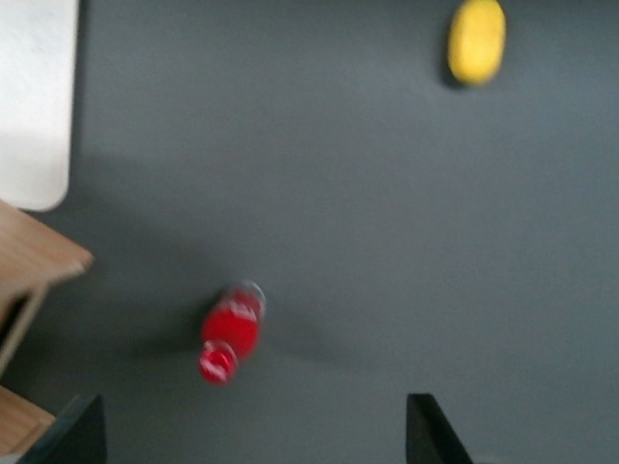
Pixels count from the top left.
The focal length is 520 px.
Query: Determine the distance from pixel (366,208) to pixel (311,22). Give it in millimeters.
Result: 214 millimeters.
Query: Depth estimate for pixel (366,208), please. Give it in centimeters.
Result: 59.1 centimeters.
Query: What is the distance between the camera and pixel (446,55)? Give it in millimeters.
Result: 567 millimeters.
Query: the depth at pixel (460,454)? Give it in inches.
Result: 4.3 inches.
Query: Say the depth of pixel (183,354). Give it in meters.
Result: 0.613 meters.
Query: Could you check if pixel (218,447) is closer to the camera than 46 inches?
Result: Yes.
